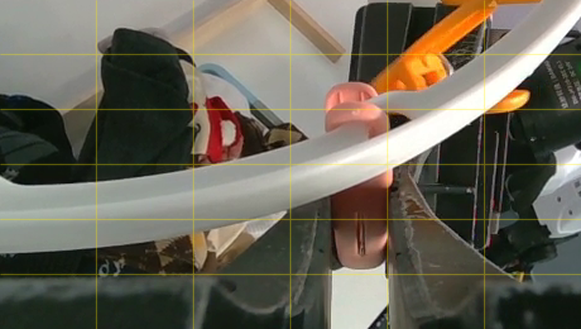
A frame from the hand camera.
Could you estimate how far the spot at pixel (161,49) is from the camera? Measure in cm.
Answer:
The camera is 40.7 cm from the spot at pixel (161,49).
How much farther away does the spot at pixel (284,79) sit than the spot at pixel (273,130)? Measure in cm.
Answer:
That's about 16.4 cm.
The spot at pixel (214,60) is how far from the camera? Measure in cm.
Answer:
It's about 68.1 cm away.
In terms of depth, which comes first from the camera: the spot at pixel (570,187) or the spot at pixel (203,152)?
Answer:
The spot at pixel (203,152) sits closer.
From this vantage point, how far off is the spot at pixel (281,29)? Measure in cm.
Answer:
Roughly 75.1 cm from the viewpoint.
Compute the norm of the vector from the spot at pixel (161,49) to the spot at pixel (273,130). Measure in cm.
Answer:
Close to 17.1 cm.
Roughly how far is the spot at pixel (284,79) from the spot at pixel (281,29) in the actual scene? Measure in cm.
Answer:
I get 8.3 cm.
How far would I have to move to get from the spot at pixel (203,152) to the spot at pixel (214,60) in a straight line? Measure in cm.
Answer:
About 29.2 cm.
